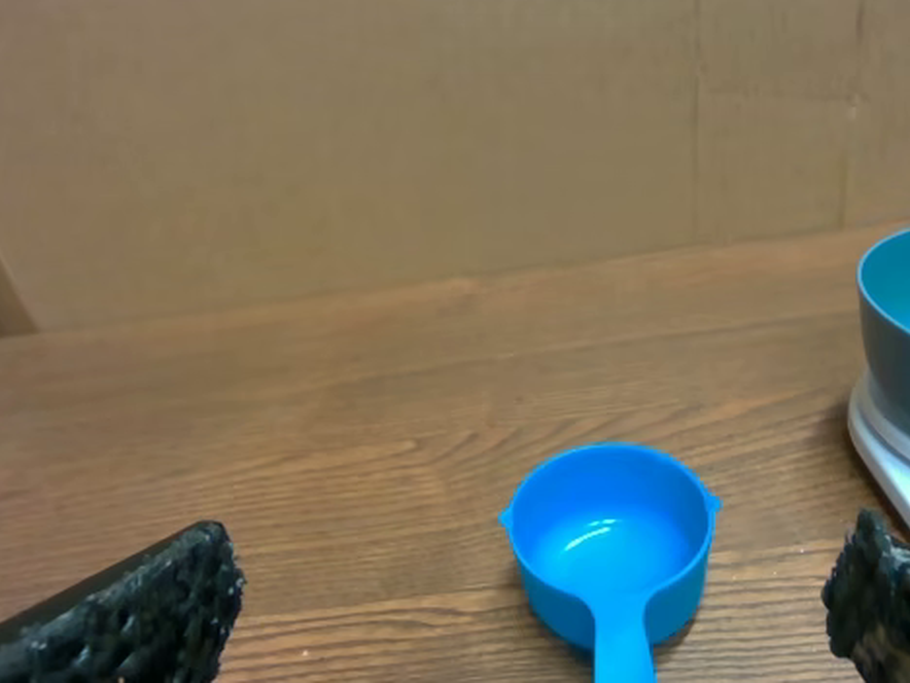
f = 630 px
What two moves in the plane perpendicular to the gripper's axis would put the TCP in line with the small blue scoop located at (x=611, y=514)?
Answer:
Right by 1.3 inches; down by 5.7 inches.
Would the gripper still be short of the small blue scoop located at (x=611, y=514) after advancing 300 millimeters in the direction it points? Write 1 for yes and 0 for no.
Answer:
0
